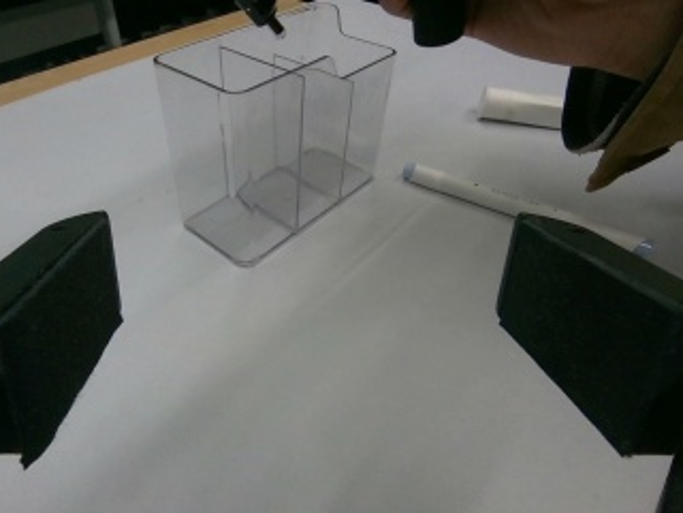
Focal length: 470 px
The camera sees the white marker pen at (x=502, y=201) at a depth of 291 millimetres.
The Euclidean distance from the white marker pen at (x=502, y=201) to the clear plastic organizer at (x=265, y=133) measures 167 millimetres.
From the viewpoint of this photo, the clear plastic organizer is 216 millimetres away.
